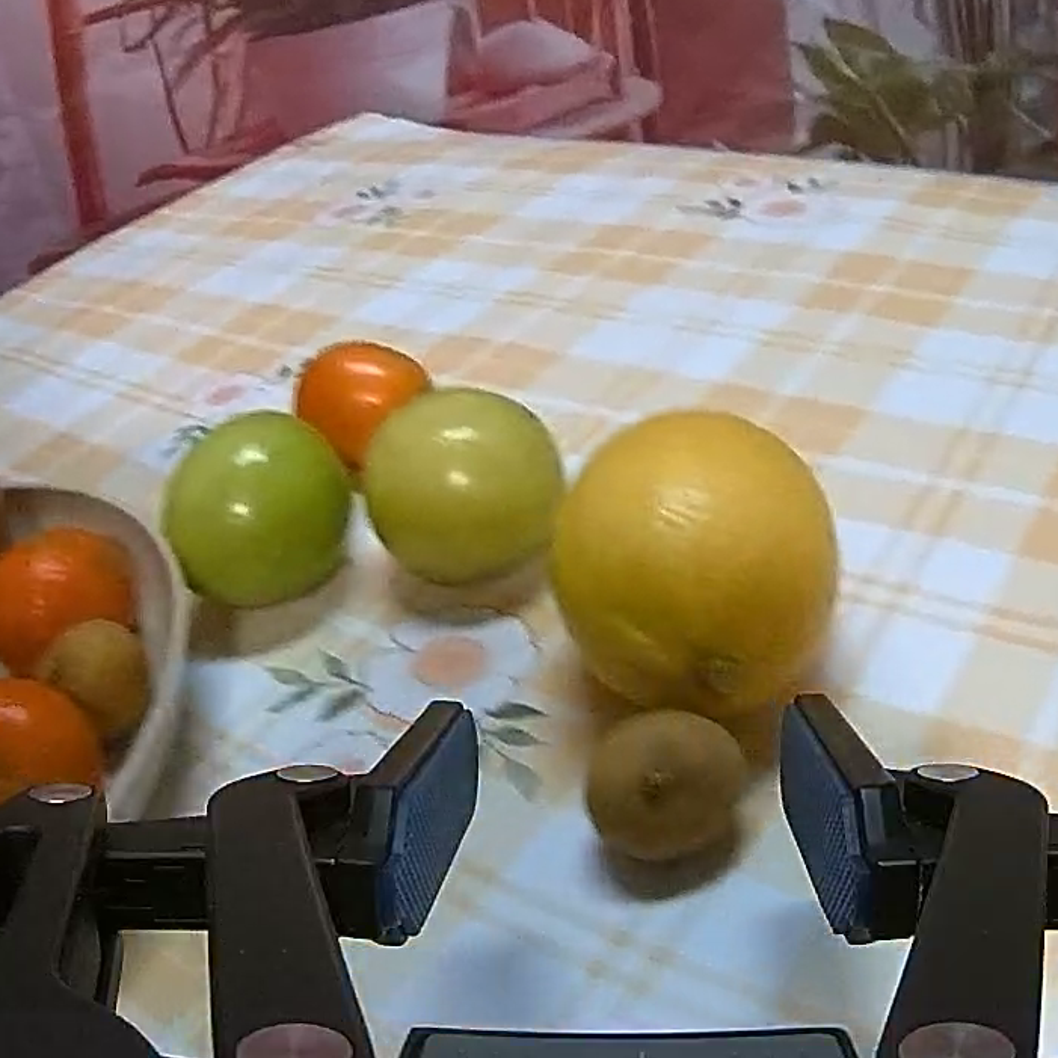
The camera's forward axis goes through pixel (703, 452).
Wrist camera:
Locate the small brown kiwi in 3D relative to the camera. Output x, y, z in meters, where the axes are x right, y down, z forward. (0.006, 0.056, 0.178)
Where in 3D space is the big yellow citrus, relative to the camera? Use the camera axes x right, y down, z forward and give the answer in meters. (0.012, 0.017, 0.193)
